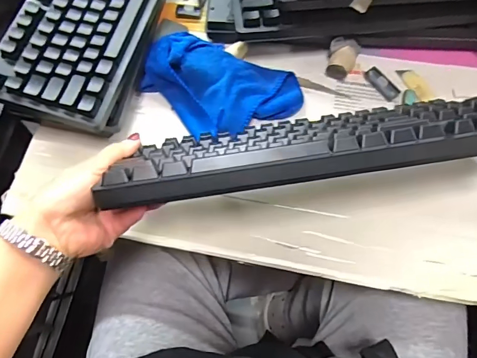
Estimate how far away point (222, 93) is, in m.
0.466
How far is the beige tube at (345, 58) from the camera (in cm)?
51.2
